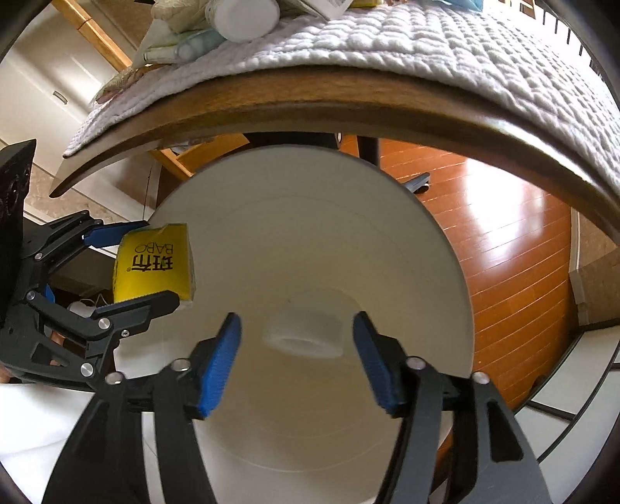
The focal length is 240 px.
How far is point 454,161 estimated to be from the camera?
2.664 feet

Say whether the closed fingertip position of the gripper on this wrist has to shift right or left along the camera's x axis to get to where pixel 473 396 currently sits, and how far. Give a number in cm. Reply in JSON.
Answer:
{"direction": "right", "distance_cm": 5.0}

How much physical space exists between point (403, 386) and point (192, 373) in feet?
0.215

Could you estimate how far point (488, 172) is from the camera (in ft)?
2.455

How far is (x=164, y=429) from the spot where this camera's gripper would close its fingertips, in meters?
0.095

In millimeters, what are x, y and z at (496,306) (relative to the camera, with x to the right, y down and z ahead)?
(703, 154, 621)

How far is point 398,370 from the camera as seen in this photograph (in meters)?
0.066

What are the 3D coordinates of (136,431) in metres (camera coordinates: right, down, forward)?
(-0.046, 0.047, 0.043)

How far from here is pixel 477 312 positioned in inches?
25.37

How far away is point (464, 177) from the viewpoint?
30.64 inches

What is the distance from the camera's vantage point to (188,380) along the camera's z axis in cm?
6.2

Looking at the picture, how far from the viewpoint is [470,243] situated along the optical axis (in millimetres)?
708

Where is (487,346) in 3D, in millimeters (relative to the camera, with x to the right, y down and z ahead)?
(655, 290, 600)

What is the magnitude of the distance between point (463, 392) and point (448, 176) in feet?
3.349

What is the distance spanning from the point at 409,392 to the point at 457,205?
0.946 meters

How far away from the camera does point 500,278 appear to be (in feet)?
2.092

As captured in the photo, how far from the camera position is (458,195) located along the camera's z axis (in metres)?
0.768

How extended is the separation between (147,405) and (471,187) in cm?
109.3

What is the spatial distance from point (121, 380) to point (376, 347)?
88mm

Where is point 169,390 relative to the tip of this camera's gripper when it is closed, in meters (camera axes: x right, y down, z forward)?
(-0.038, -0.001, -0.076)

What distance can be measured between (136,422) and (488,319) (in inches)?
36.45
